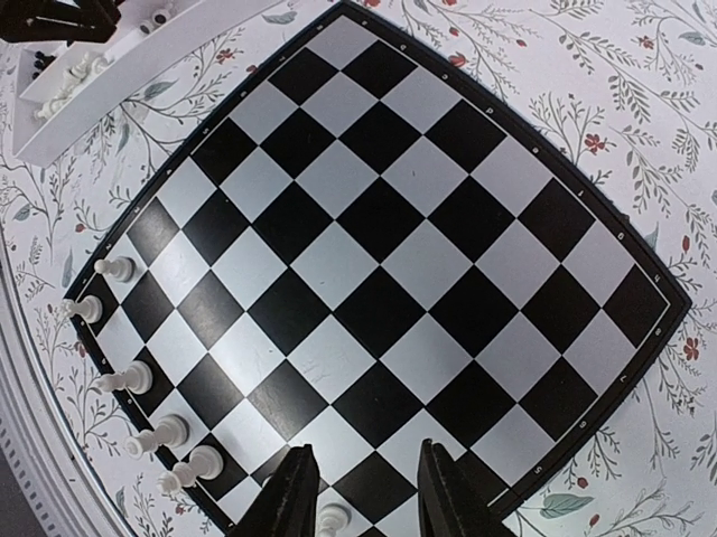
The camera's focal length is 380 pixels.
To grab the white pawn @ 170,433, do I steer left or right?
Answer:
The white pawn @ 170,433? left.
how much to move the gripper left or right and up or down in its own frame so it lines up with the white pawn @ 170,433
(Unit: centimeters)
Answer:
Go 10.3 cm to the left and 6.9 cm down.
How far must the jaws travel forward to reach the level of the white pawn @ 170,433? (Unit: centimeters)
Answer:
Approximately 5.9 cm.
